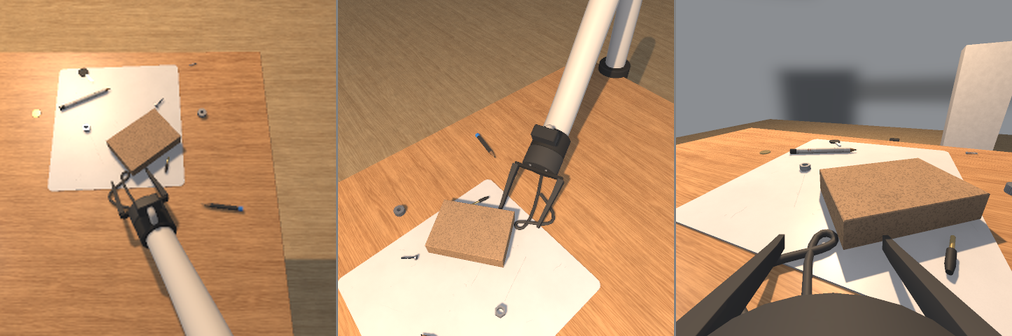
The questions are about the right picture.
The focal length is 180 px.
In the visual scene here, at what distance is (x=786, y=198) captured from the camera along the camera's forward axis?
214 millimetres

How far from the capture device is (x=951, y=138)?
252.0cm

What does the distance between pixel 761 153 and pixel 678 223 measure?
21.3cm

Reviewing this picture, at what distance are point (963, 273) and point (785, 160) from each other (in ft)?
0.964

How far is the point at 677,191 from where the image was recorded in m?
0.228

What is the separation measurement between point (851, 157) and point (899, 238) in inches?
8.08

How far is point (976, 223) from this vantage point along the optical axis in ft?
0.592

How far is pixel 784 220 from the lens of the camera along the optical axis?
0.178 meters

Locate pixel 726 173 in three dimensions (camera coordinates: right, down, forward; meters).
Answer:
(-0.190, 0.009, 0.281)

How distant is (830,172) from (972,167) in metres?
0.248

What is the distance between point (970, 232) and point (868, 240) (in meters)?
0.095

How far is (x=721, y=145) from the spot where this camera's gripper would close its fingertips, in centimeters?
42.2

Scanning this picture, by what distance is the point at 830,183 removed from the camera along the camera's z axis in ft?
0.614

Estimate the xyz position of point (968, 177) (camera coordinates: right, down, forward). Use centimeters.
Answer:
(18.2, 1.4, 27.7)

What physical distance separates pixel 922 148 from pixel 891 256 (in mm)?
336

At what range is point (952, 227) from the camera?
0.174 meters

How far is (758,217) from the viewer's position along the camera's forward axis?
7.15 inches

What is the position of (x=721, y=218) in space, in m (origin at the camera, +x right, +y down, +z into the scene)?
(-0.126, 0.052, 0.178)

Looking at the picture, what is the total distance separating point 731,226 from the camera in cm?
16.8
